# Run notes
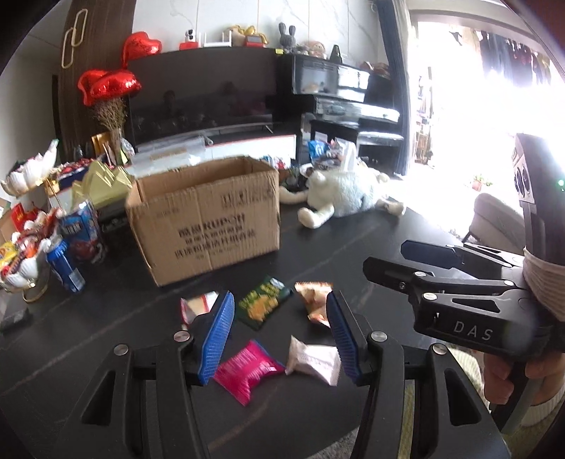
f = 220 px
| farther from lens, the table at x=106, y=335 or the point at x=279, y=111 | point at x=279, y=111 |
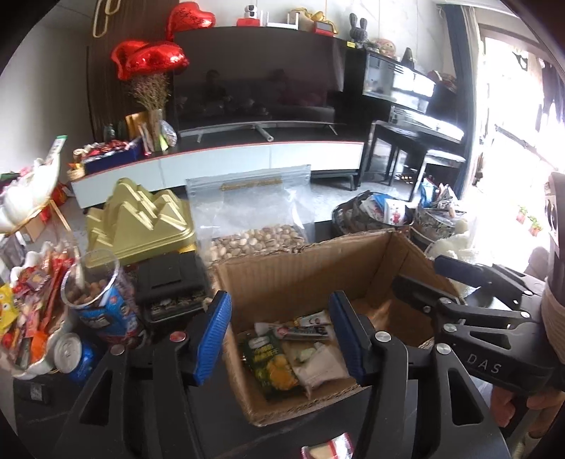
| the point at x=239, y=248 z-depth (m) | 0.373 |
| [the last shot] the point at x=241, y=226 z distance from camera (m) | 0.364 |
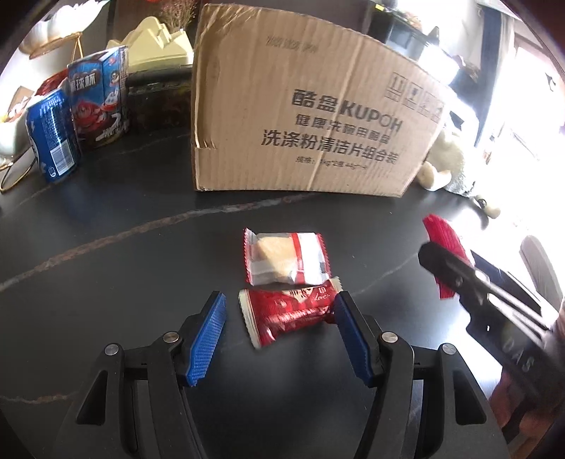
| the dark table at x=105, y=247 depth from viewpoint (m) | 0.130 |
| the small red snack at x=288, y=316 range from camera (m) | 0.115 |
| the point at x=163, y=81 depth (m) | 0.206 |
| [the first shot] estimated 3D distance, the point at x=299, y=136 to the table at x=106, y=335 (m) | 1.731 |
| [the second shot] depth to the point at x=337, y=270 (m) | 0.271 |
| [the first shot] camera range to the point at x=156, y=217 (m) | 0.263 |
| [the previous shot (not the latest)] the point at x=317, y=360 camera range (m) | 0.231 |
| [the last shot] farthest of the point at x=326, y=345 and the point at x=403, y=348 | point at x=326, y=345 |
